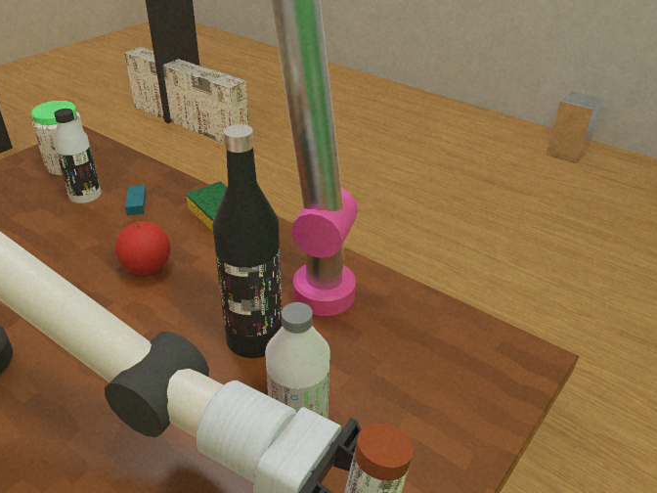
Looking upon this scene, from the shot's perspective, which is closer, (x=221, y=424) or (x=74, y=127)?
(x=221, y=424)

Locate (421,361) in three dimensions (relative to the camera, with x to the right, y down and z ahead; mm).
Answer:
(118, 146, 770)

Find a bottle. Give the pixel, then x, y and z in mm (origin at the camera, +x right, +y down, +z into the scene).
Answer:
(246, 252), at (-91, 7, 662)

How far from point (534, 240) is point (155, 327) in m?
1.855

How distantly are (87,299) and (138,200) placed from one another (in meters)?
0.487

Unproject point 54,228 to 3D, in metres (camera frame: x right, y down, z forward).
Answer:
(-0.462, -0.030, 0.984)

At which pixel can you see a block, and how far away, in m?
(136,200), 1.025 m

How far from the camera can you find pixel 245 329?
0.734 m

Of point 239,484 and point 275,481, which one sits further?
point 239,484

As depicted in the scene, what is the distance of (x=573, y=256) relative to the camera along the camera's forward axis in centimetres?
227.1

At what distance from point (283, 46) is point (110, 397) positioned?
0.396 meters

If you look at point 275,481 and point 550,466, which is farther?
point 550,466

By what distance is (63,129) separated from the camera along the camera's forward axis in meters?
0.973

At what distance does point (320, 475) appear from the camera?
49.7 centimetres

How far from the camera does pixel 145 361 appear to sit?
545 mm

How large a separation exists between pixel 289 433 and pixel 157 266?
0.440 m

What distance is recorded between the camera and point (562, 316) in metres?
2.015

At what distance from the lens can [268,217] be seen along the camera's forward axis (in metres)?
0.663

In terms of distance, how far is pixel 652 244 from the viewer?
2343 millimetres
